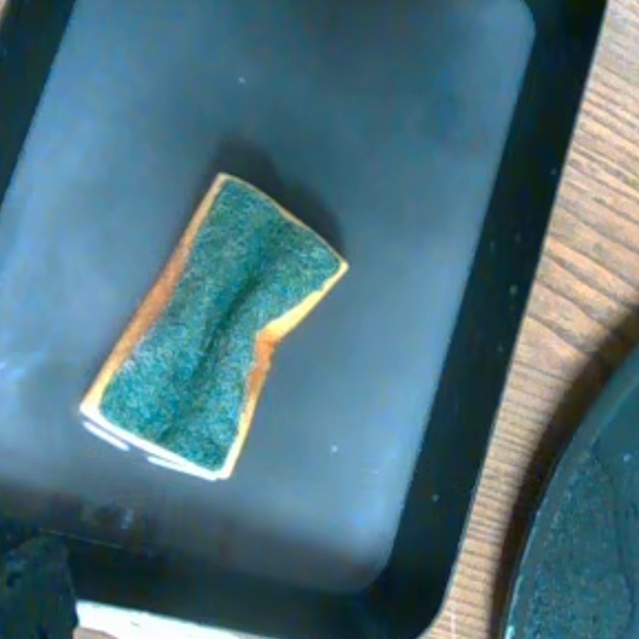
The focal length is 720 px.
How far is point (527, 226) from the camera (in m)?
0.268
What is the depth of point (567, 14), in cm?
28.4
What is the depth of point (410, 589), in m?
0.266
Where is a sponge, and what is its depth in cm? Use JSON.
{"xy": [255, 268], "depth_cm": 23.7}
